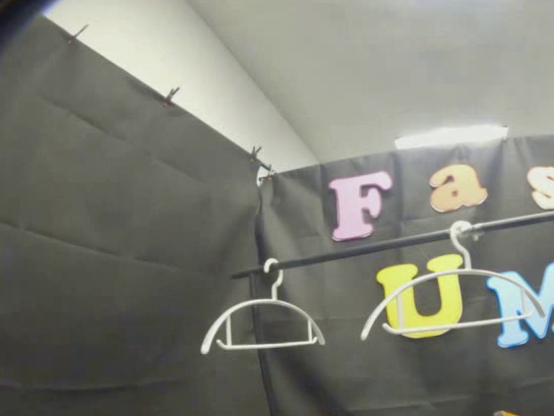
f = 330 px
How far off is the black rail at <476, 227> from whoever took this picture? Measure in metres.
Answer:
Depth: 0.48m.
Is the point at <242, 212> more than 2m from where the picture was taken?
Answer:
no
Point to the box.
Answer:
I can't find the box in this picture.
